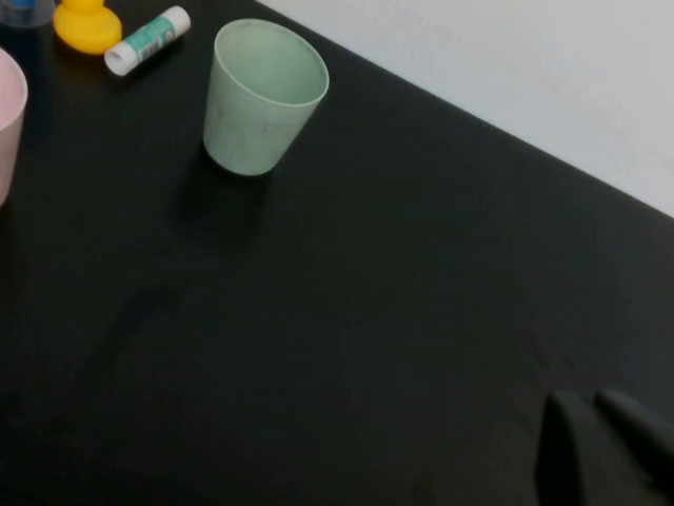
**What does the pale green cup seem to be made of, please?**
It looks like plastic.

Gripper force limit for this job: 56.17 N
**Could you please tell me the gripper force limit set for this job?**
56.17 N

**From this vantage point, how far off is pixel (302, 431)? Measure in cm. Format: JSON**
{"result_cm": 43.6}

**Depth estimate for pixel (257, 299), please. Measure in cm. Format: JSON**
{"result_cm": 47.8}

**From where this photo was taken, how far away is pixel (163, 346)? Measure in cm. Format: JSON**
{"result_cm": 42.9}

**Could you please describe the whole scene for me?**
A dark tabletop fills most of the view, with a pale surface beyond its edge at the upper right. A pale green cup stands near the top, with a white and teal tube, a rounded yellow object, part of a clear bluish item and part of a pink cup toward the upper left. The dark, blurry shape at the lower right is probably part of the gripper.

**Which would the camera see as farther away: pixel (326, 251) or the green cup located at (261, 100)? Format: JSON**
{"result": "pixel (326, 251)"}

